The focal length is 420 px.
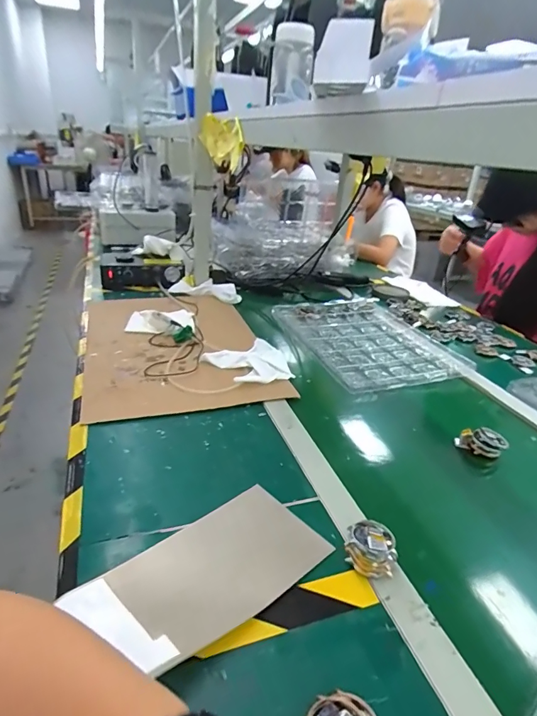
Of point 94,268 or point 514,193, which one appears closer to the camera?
point 514,193

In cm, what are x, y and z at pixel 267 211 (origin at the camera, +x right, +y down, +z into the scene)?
(-0.4, -57.1, 165.8)

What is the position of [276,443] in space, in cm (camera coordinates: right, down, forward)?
(1.2, 12.6, 63.0)

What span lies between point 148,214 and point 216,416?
131.6 cm

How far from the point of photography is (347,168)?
1240 millimetres

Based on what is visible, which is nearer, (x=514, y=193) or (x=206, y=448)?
(x=206, y=448)

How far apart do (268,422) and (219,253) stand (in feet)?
2.827

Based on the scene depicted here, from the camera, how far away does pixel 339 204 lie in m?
1.332

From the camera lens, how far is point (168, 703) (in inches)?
10.20

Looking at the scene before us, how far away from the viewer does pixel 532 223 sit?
1.115 meters

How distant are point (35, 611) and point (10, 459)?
1618 mm

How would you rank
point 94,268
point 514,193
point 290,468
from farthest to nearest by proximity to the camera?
point 94,268 > point 514,193 > point 290,468

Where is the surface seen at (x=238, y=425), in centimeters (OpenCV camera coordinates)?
(-4.8, 10.6, 67.3)

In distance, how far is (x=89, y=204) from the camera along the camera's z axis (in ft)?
5.834

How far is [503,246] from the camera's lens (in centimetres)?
134.6

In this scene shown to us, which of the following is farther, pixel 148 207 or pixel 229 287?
pixel 148 207

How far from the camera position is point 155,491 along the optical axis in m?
0.532

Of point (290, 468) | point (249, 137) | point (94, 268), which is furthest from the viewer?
point (94, 268)

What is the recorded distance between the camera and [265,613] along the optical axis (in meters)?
0.399

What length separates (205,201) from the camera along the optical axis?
119.3 centimetres

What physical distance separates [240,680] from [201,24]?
120.7 centimetres

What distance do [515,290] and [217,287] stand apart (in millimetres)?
884

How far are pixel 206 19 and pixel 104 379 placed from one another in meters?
0.854
